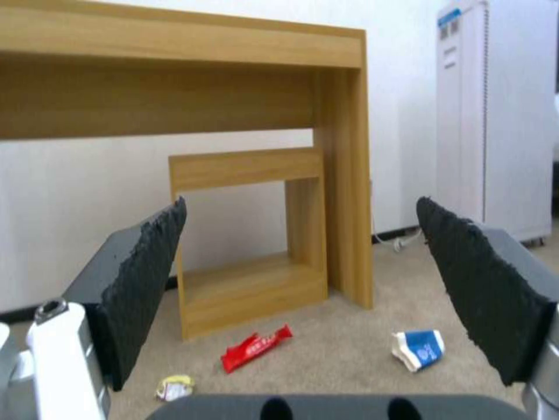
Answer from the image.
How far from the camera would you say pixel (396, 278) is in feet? Approximately 4.3 feet
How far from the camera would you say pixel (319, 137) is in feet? Approximately 4.2 feet
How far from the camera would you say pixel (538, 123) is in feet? Approximately 4.8 feet
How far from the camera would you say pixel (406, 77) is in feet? Approximately 6.2 feet
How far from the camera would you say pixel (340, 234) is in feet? Approximately 3.9 feet
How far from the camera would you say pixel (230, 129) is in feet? Approximately 3.9 feet
